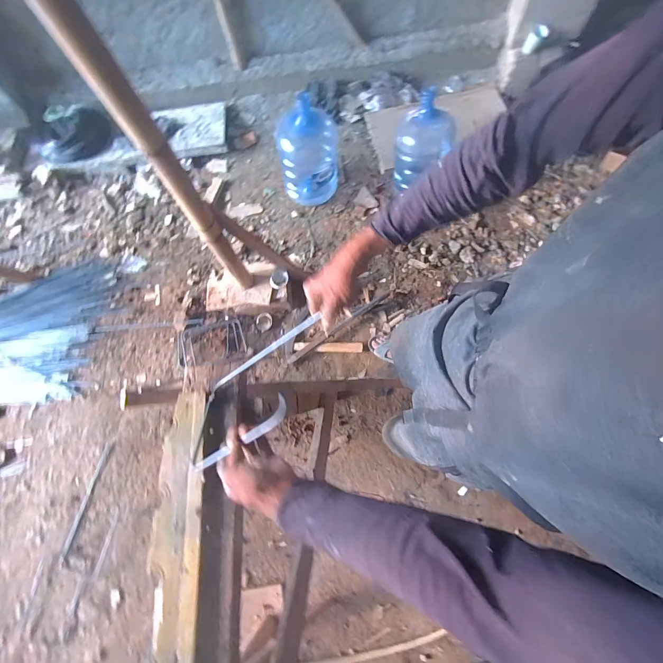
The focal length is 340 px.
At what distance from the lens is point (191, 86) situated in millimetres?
2176

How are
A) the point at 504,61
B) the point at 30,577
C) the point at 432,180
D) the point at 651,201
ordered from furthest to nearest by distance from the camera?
the point at 504,61 > the point at 30,577 > the point at 432,180 > the point at 651,201

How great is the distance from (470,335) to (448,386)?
0.237 feet

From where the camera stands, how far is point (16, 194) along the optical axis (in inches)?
81.29

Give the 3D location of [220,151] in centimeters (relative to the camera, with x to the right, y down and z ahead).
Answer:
(-66.9, -108.8, 202.8)

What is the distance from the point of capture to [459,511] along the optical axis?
4.290ft

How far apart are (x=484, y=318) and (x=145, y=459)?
1474 mm

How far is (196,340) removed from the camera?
1580 millimetres

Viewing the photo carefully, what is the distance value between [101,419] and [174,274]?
779 millimetres

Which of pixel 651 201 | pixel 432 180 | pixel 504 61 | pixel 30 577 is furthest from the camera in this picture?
pixel 504 61

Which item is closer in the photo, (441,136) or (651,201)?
(651,201)

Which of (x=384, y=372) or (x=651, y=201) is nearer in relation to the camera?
(x=651, y=201)

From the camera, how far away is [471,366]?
0.424 m

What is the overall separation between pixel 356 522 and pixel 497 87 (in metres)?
2.741

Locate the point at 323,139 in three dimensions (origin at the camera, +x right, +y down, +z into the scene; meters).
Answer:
(-0.040, -0.935, 1.637)

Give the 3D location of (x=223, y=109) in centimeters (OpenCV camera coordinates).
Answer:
(-69.4, -142.4, 215.5)

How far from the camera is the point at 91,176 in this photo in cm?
205.2

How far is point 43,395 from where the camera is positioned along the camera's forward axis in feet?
5.073

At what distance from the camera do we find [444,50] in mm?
2080

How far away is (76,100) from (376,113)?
67.61 inches

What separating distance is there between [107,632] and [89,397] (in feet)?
2.941

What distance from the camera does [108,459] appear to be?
139.5 cm
